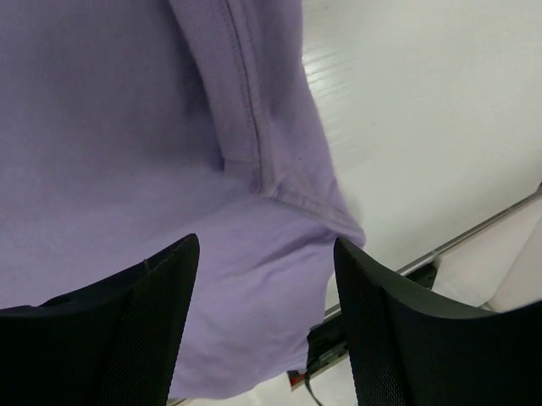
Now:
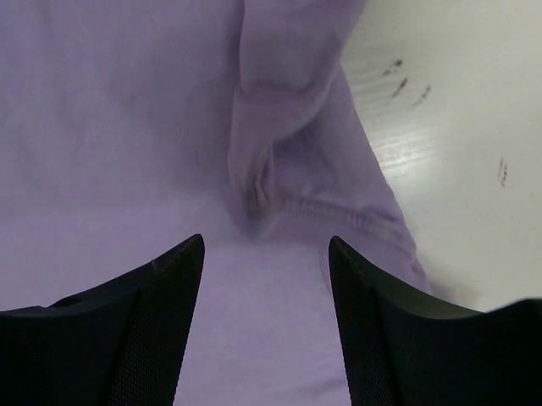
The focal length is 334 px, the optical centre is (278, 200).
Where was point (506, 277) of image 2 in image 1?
[439, 34]
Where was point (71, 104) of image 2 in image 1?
out of view
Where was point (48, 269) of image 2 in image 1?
out of view
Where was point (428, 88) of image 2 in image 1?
out of view
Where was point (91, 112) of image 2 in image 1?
out of view
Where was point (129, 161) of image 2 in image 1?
out of view
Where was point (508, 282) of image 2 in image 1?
[439, 44]
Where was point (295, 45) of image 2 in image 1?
out of view
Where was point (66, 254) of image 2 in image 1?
out of view
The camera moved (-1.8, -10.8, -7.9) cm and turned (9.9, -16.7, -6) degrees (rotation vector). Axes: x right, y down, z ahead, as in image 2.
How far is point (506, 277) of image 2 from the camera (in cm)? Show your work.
In image 1: (439, 34)
Lens distortion: small
Corrected for the turn = (439, 34) rotated by (-9.9, 16.7, 6) degrees = (582, 99)
Parallax in y = 99 - 277 = -178 px
Pixels from centre = 99 - 200 = -101 px
Depth = (focal length · move down - pixels from centre · move ahead) / parallax = (334 · (-10.8) - (-101) · (-7.9)) / (-178) = (-3607.2 - 797.9) / (-178) = -4405.1 / (-178) = 24.7 cm
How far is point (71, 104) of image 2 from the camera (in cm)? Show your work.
In image 1: out of view, so can't triangulate
Depth ≈ 14.2 cm
